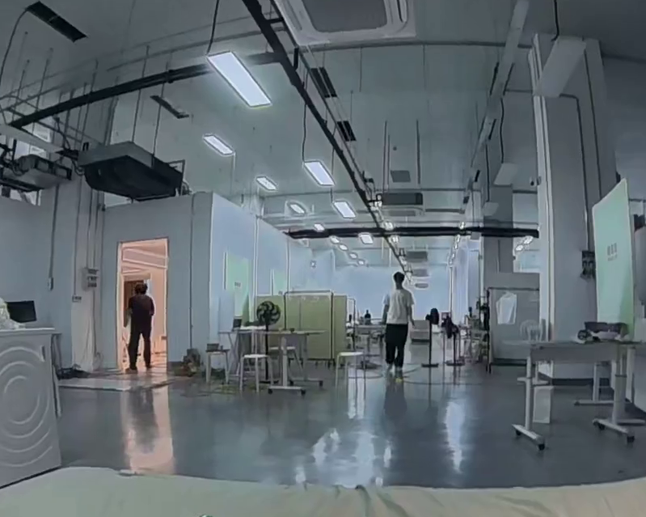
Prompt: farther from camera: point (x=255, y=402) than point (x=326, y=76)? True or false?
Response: False

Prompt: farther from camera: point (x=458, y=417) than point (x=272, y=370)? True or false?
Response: False

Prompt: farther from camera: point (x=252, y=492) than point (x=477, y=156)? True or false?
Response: False

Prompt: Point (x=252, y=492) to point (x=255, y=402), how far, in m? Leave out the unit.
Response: 4.12

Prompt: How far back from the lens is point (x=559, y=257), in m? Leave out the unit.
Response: 5.51

